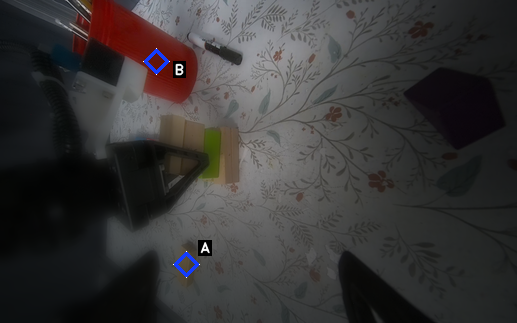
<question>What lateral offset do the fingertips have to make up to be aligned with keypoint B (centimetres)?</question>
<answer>14.2 to the left</answer>
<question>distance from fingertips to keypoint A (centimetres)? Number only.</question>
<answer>27.2</answer>
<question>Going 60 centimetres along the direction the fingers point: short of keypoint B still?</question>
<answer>No</answer>
